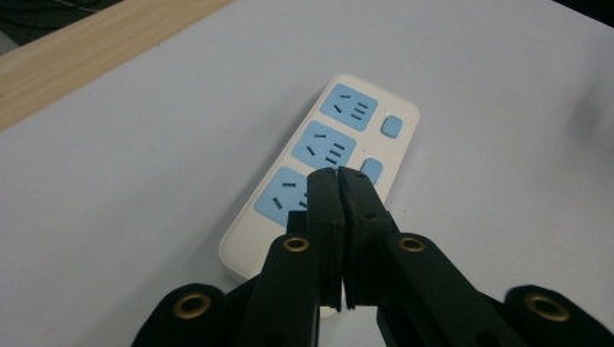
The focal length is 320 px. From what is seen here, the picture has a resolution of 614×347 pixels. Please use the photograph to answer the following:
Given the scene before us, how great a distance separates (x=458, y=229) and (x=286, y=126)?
0.477 ft

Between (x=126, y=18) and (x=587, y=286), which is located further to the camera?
(x=126, y=18)

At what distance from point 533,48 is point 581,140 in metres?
0.121

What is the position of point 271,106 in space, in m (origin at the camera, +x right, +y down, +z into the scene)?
(-0.028, -0.054, 0.250)

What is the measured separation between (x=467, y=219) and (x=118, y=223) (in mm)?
233

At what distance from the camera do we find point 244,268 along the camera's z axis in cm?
16.0

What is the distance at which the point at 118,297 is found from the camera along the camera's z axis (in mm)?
171

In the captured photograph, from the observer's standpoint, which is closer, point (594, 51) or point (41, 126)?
point (41, 126)

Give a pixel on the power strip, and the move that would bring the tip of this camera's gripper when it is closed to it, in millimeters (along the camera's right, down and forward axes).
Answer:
[341, 145], offset (12, -26, 91)

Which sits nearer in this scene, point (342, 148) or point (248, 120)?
point (342, 148)

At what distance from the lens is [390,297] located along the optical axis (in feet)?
0.229

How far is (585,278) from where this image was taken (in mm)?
216

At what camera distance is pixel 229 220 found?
7.90 inches

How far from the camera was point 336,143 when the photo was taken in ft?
0.672

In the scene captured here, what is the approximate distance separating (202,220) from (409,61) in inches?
9.26

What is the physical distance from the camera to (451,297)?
0.184ft

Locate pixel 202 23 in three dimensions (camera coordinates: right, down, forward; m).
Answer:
(-0.096, -0.137, 0.285)

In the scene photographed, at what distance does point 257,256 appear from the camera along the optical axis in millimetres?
163
